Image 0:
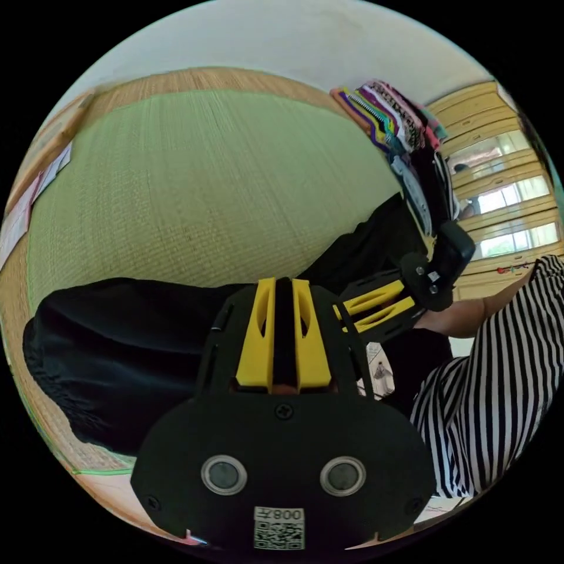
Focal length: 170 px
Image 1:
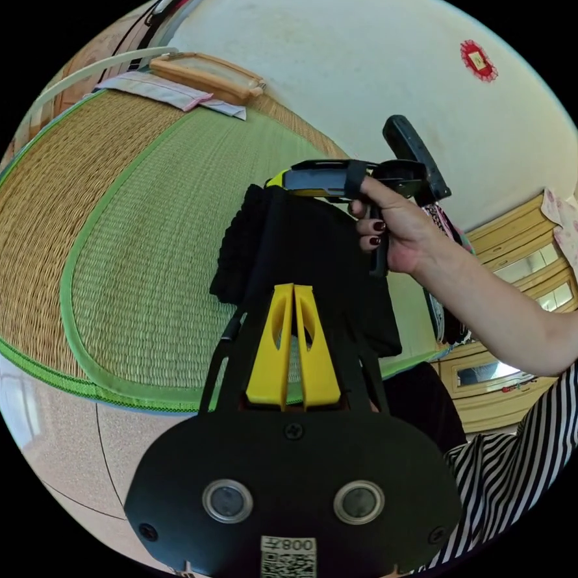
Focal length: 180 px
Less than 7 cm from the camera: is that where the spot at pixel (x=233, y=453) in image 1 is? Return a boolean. True
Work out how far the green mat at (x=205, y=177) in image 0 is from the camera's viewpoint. 23.0 cm.
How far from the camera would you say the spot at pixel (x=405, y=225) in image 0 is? 54.6 cm.
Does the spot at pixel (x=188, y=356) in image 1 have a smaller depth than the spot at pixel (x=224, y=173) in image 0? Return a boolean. True
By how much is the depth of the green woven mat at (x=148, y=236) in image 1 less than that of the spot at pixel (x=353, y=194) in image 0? 24.2 cm.
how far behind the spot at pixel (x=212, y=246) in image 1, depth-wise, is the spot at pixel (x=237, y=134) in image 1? 11.9 cm.
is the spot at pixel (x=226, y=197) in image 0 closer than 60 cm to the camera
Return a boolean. True
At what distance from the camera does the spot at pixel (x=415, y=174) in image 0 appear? 54.5 cm.
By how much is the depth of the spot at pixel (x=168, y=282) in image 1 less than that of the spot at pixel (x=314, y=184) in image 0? 17.0 cm.
